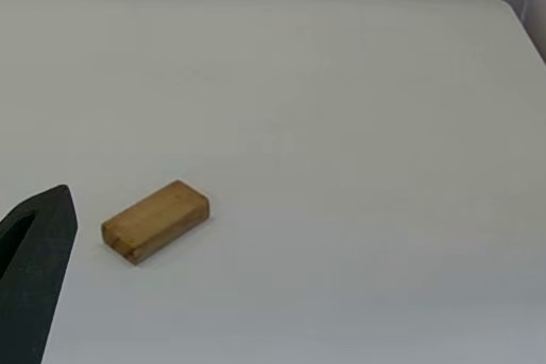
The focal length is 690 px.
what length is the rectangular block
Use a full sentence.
Tip to tip, the rectangular block measures about 0.063 metres.
